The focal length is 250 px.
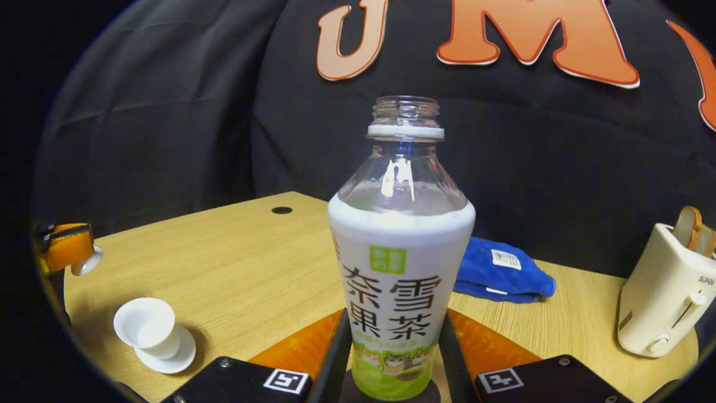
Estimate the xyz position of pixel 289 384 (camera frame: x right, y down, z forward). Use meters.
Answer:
(-0.027, 0.070, 0.060)

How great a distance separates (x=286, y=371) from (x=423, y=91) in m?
0.488

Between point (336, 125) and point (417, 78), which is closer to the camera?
point (417, 78)

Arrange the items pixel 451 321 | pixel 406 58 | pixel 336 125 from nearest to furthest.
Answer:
pixel 451 321 → pixel 406 58 → pixel 336 125

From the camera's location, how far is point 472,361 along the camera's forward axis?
7.1 centimetres

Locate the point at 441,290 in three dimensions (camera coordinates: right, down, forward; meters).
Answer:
(0.030, 0.038, 0.082)

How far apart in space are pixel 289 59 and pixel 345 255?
76.0 cm

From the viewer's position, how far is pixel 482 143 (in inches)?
15.02

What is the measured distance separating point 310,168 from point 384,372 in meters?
0.619

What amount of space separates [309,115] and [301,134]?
6.7 centimetres

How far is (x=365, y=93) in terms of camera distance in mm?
496

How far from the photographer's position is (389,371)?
0.099 metres

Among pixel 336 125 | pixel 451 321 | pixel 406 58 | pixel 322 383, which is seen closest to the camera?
pixel 322 383

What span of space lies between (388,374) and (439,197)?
0.111 meters

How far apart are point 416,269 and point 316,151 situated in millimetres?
600

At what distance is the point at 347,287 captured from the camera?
0.092 m

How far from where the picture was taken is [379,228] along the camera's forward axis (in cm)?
7.2

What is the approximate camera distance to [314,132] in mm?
621

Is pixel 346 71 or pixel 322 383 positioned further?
pixel 346 71

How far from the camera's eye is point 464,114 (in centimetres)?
38.4

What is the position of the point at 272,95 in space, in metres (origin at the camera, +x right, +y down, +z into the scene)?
(-0.288, -0.382, 0.695)

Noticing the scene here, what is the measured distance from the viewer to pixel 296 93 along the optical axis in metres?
0.627

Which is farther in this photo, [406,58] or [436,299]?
[406,58]
